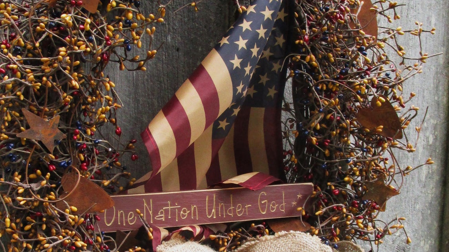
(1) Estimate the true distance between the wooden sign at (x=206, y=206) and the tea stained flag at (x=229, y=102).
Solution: 12.1 cm
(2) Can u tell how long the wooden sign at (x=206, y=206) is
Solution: 23.3 cm
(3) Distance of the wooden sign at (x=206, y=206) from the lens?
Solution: 84.3 cm
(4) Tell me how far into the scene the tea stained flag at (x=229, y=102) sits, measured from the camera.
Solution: 86.4 cm
